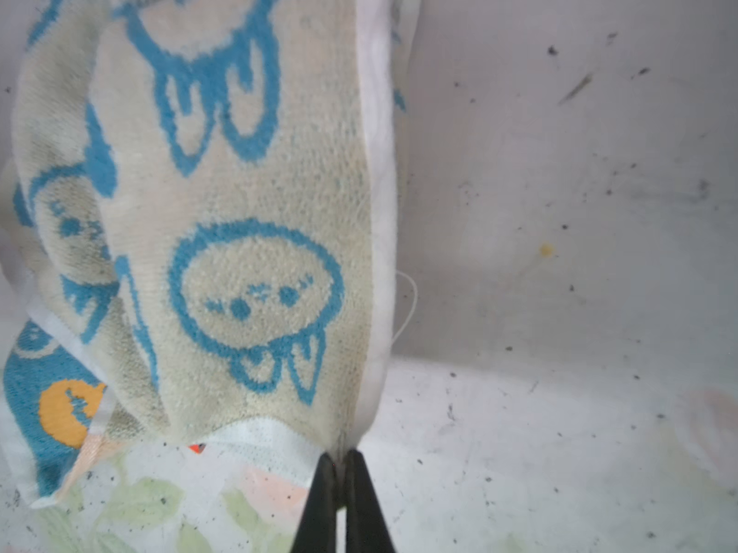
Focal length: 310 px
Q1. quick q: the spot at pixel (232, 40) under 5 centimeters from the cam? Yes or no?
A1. No.

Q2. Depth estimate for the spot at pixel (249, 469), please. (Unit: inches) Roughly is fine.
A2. 6 inches or so.

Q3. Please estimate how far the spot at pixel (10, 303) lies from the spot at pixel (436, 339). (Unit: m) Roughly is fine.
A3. Approximately 0.24 meters.

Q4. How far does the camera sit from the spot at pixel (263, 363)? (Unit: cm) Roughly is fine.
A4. 9 centimeters from the camera.

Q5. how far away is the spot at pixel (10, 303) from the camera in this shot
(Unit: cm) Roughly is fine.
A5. Depth: 16 centimeters.

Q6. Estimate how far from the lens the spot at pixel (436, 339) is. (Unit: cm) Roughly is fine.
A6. Approximately 13 centimeters.

